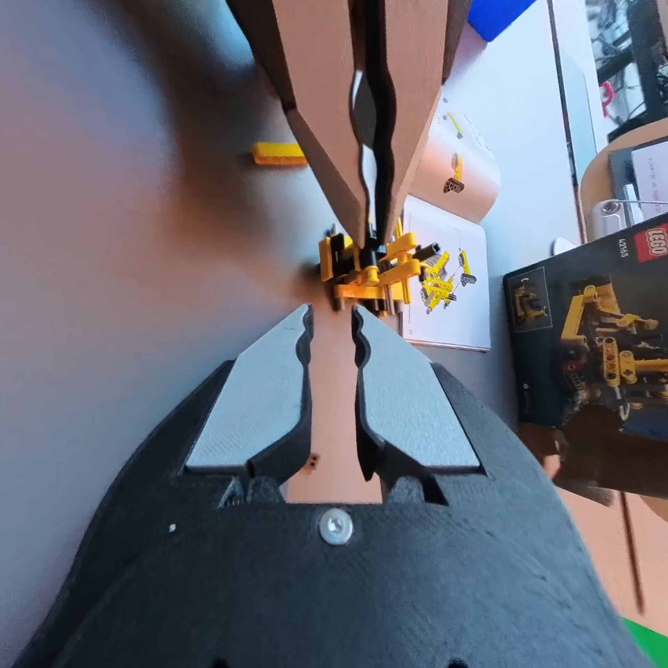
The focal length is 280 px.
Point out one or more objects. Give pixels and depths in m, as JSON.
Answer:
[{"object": "yellow beam", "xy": [278, 154], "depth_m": 0.164}, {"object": "assembly", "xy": [365, 278], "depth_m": 0.148}]

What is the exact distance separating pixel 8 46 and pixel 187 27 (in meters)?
0.08

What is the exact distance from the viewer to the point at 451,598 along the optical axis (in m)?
0.04

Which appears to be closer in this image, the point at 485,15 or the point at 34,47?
the point at 34,47

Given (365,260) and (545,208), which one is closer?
(365,260)

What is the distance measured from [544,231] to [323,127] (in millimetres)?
346

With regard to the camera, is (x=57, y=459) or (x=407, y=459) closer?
(x=407, y=459)

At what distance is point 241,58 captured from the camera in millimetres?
170

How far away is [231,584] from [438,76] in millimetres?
163

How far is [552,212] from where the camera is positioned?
0.35 m

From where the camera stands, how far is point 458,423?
0.07 meters

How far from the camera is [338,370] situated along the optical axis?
0.564ft

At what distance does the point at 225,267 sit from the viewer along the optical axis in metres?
0.15

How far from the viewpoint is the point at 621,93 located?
2.87m

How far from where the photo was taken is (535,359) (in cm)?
24.5

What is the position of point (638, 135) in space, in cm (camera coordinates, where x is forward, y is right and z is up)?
(24.8, 27.0, 17.5)

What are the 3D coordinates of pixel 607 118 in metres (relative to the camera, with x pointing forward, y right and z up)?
(2.520, 2.460, 1.938)

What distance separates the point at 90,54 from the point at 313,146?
122 millimetres
